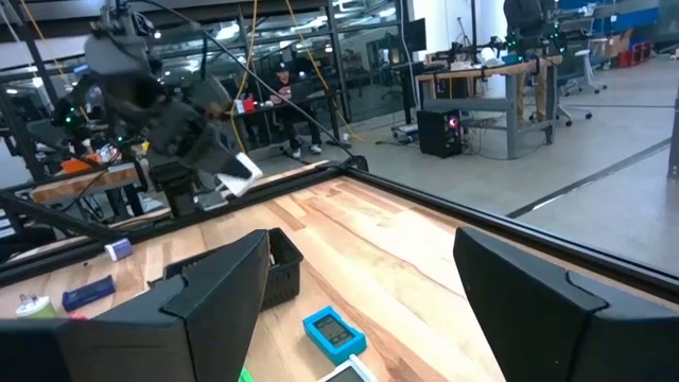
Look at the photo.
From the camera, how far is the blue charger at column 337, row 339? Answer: Approx. 32.5 cm
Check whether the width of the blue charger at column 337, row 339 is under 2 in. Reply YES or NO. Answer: YES
